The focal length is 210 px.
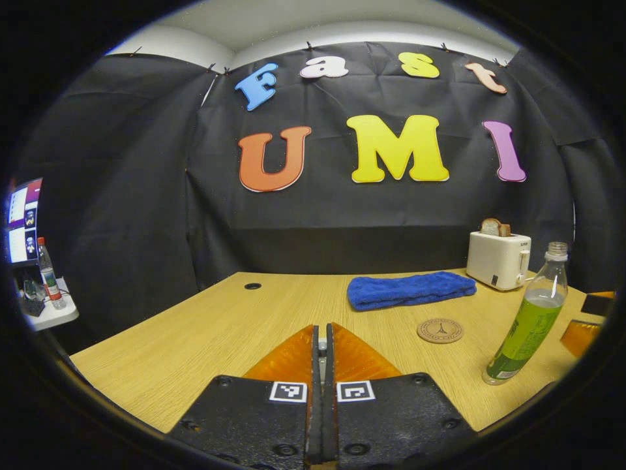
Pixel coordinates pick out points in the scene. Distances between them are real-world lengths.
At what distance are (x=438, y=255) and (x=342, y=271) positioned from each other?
33.6 cm

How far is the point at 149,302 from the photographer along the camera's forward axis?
0.61 meters

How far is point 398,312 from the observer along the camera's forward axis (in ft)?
1.24

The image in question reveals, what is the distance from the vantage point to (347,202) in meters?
0.67

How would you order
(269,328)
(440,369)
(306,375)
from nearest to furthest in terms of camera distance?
(306,375) < (440,369) < (269,328)

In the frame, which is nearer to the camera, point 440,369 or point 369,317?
point 440,369

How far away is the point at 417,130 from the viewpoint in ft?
1.91

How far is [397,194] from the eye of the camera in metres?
0.62

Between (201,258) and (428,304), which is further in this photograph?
(201,258)

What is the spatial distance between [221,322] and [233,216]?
0.52 m

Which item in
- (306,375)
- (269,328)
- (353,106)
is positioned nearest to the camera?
(306,375)

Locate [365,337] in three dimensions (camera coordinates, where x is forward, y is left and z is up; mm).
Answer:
(305, -88, -196)

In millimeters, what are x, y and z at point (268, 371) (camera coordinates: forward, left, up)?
(82, 23, -78)

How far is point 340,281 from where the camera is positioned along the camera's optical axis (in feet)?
2.06

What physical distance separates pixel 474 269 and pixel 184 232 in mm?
1099

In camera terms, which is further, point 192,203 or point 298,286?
point 192,203

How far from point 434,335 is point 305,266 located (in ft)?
1.68

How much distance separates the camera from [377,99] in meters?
0.61

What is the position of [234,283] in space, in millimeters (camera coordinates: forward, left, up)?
(634, 260, -180)

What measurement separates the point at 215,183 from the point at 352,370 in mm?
897

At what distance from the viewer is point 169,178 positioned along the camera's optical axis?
0.72 meters

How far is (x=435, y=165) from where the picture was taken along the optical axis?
0.57m

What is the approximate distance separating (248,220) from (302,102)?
0.61 metres
